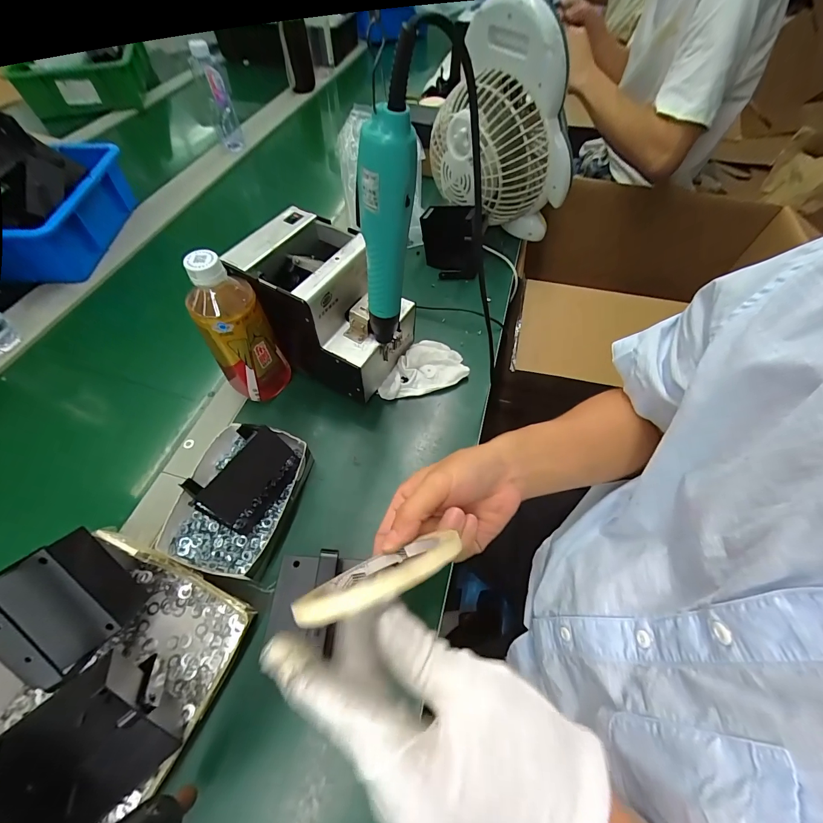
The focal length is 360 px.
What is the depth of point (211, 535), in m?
0.36
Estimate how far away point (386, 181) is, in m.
0.28
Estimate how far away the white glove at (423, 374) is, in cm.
49.1
